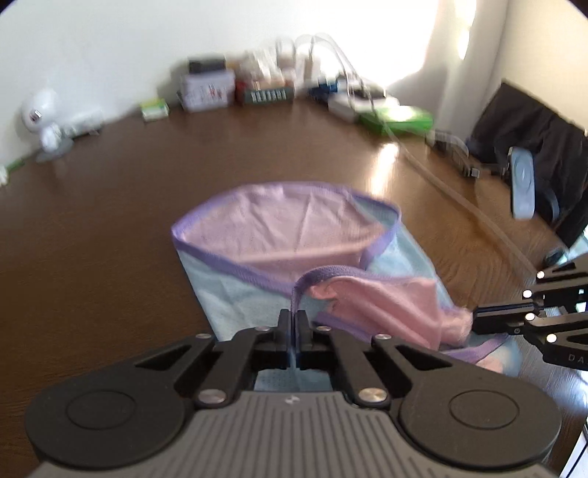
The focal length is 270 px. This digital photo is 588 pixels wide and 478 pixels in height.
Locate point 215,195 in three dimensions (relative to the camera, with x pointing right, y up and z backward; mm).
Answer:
(-81, 53, -270)

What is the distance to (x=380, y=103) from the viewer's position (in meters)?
0.462

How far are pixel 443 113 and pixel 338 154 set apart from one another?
0.764 metres

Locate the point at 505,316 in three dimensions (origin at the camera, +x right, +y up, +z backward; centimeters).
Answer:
(16.0, -5.3, -16.0)

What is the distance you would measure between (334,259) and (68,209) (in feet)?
0.997

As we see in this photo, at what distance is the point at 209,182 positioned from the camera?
28.4cm

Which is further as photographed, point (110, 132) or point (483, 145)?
point (483, 145)

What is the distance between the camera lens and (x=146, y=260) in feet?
0.675

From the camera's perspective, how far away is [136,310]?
175 mm

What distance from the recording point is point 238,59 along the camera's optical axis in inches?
18.29

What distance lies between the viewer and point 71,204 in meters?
0.246

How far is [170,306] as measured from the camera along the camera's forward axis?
18.1 centimetres

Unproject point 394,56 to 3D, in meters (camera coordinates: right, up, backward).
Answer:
(0.273, 0.528, -0.589)

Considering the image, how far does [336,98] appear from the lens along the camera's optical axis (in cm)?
45.0

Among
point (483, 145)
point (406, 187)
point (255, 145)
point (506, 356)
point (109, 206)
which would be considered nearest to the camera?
point (506, 356)

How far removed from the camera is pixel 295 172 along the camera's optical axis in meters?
0.309

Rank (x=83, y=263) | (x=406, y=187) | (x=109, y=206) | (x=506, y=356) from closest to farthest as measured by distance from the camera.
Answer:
1. (x=506, y=356)
2. (x=83, y=263)
3. (x=109, y=206)
4. (x=406, y=187)

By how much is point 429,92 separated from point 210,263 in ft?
2.940

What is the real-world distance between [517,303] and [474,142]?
2.323 ft

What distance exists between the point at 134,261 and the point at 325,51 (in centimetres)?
60.4

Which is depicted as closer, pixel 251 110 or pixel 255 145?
pixel 255 145

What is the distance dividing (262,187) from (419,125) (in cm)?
34.9

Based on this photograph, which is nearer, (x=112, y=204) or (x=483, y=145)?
(x=112, y=204)
